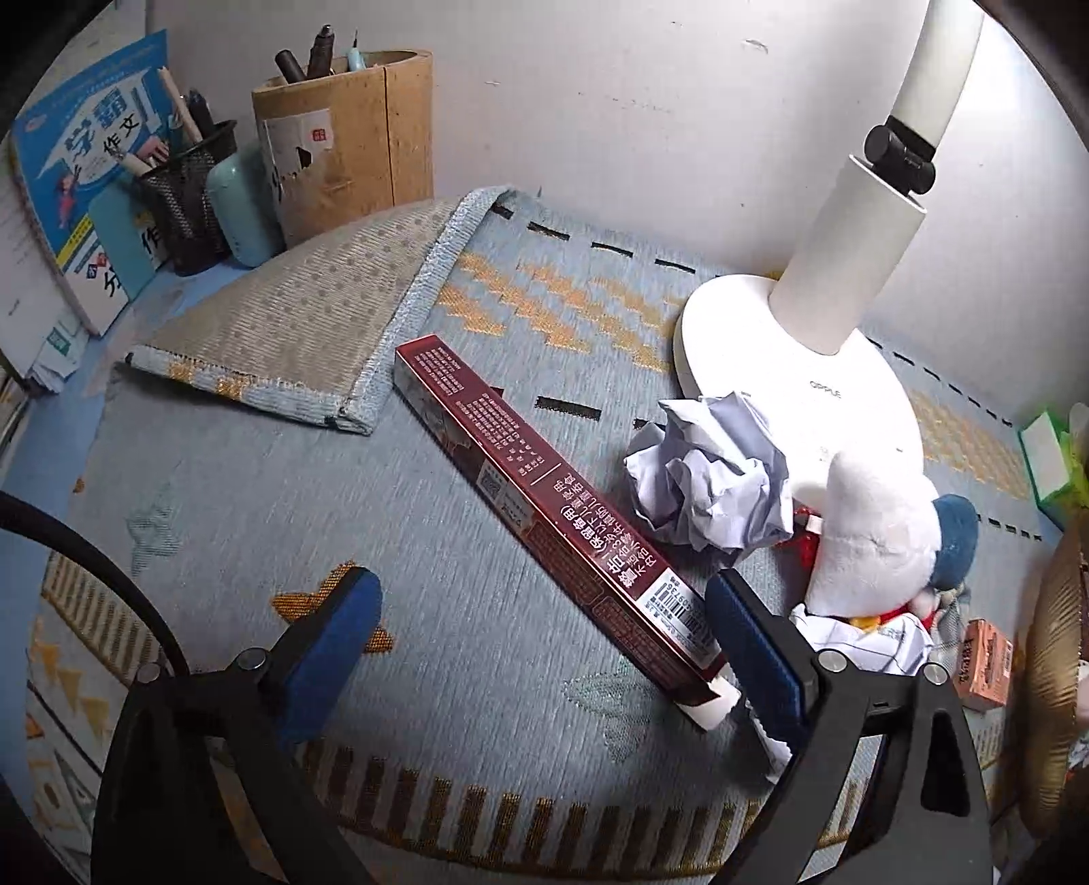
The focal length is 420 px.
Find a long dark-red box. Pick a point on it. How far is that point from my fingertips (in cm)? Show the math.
Where the fingertips would meet: at (539, 563), depth ≈ 13.1 cm
Long dark-red box: at (545, 511), depth ≈ 12.4 cm
Ahead = object depth - fingertip depth = 12.4 - 13.1 = -0.7 cm
Right of the fingertips ≈ 0.2 cm
Down from the fingertips ≈ -1.8 cm
Straight-line distance = √(ahead² + right² + down²) = √((-0.7)² + 0.2² + (-1.8)²) = 1.9 cm
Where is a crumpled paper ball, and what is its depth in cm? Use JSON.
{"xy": [708, 477], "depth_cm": 10.4}
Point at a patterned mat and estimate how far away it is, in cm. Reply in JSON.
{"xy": [225, 491], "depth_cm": 13.4}
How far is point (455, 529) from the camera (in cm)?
13.8
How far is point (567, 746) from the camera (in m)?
0.10
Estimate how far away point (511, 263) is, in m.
0.21
